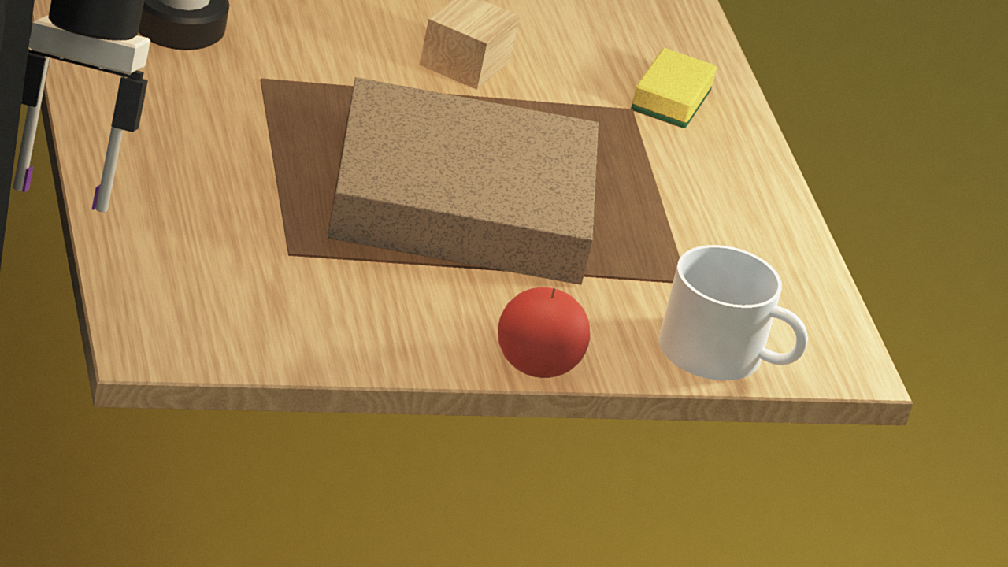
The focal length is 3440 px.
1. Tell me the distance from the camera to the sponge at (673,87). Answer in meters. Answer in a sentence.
The camera is separated from the sponge at (673,87) by 3.3 m.
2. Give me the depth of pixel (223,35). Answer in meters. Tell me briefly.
The range from the camera to pixel (223,35) is 3.2 m.
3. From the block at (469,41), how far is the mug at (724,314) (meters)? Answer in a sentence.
The distance separating the block at (469,41) and the mug at (724,314) is roughly 0.5 m.
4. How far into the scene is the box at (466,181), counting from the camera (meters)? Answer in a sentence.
Relative to the camera, the box at (466,181) sits at a depth of 3.0 m.
